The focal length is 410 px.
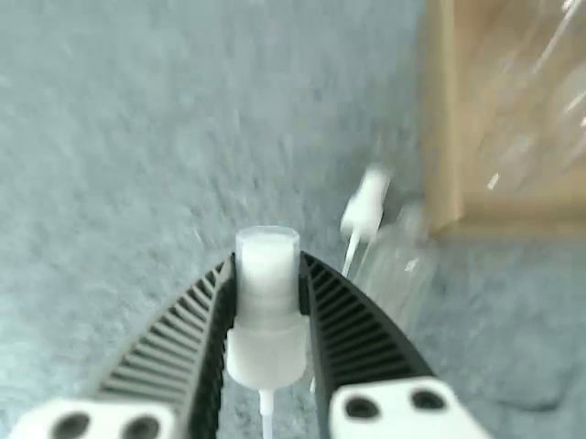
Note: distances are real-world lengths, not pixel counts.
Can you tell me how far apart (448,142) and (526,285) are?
0.11 m

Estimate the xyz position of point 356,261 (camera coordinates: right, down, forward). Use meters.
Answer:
(0.045, 0.027, 0.281)

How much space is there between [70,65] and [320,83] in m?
0.20

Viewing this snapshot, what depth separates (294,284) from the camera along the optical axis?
128 mm

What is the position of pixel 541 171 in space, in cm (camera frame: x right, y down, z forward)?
(17.9, -3.5, 29.6)

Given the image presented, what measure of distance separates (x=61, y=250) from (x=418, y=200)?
10.04 inches

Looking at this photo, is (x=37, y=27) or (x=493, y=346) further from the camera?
(x=37, y=27)

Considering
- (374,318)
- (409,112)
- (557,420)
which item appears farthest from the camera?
(409,112)

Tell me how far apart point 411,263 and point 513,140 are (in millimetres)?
122

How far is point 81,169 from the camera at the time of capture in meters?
0.31

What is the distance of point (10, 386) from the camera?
0.27m

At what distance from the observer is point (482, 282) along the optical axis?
27.4 centimetres

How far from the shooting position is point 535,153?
30.0cm

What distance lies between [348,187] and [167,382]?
0.23m

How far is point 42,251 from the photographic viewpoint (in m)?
0.29

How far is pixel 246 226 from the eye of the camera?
293 mm

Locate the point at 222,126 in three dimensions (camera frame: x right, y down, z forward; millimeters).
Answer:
(-52, -72, 317)

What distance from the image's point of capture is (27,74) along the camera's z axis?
1.112 feet

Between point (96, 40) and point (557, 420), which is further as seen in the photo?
point (96, 40)

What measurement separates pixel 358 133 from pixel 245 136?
0.279 ft

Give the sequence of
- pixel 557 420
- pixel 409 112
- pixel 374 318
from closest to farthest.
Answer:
pixel 374 318 → pixel 557 420 → pixel 409 112

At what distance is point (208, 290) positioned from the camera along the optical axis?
0.12 meters

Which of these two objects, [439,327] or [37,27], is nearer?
[439,327]
